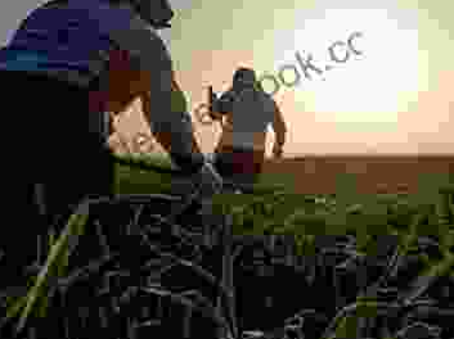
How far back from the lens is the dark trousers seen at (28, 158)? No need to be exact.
3.19 meters.
